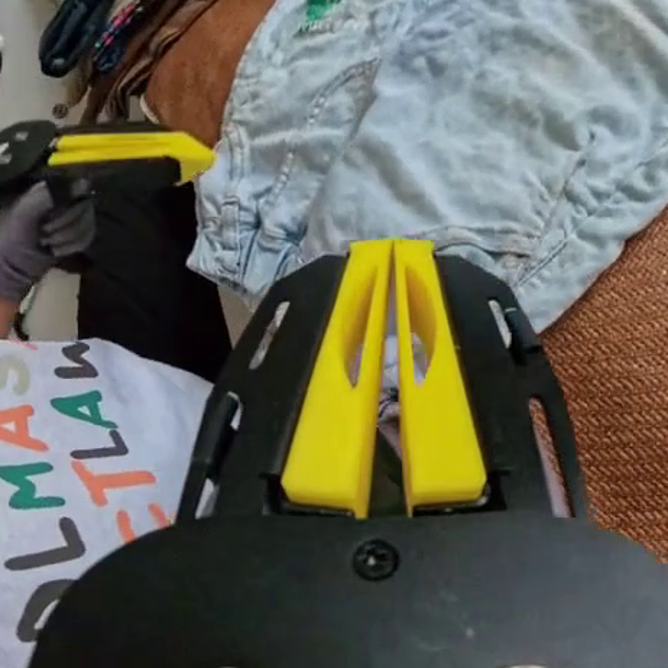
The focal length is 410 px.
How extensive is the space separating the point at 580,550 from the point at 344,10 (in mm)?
507

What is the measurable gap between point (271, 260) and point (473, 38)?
0.857ft

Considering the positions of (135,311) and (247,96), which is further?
(135,311)

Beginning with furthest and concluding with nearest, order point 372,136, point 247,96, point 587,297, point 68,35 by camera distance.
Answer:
1. point 68,35
2. point 247,96
3. point 372,136
4. point 587,297

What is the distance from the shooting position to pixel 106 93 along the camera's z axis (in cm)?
66.6

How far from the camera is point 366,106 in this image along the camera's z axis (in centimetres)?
31.4

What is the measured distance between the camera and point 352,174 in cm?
30.0

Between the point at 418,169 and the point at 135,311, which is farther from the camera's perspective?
the point at 135,311

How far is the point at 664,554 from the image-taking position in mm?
180

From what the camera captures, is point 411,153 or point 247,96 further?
point 247,96

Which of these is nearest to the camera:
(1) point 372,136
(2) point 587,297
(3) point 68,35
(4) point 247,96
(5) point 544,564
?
(5) point 544,564

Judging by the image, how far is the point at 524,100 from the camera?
9.44 inches

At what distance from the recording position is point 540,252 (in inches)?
9.16

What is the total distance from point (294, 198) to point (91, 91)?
2.221 feet

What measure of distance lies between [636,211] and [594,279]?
5.4 centimetres

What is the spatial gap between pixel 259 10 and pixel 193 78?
143 millimetres

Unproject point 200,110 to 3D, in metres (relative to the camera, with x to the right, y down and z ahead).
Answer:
(-0.196, -0.295, 0.495)

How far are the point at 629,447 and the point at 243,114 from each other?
468mm

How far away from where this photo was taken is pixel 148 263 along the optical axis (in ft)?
1.928

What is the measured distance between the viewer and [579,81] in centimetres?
22.0

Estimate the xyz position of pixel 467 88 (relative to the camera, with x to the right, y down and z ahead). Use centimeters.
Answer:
(9.9, -18.8, 26.2)

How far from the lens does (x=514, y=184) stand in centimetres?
24.1

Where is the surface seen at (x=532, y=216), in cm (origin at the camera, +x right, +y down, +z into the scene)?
(12.9, -7.4, 23.4)
